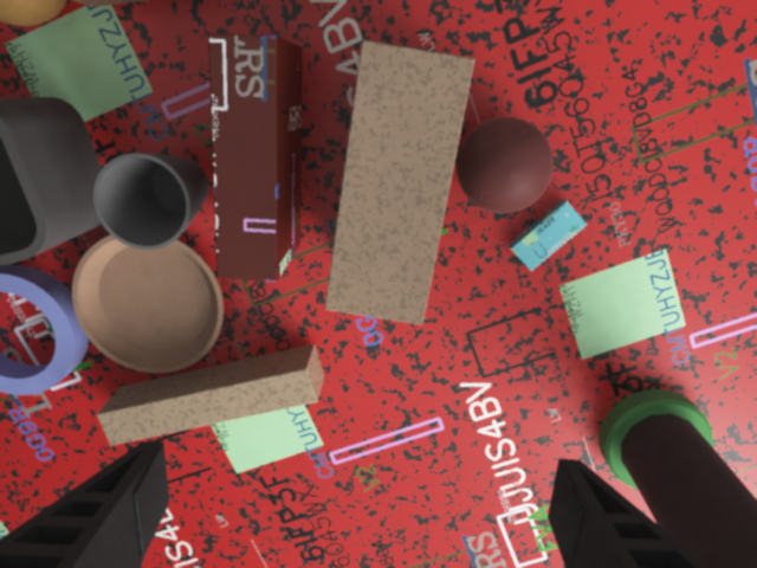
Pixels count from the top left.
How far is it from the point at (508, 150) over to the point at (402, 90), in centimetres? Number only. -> 9
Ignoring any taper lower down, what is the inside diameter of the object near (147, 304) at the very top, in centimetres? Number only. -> 11
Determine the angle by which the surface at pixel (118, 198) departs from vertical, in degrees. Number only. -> 7
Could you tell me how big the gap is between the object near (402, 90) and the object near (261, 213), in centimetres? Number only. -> 3
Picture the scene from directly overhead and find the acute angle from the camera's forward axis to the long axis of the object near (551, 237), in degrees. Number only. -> 41
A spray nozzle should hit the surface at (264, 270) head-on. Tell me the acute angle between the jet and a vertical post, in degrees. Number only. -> 0
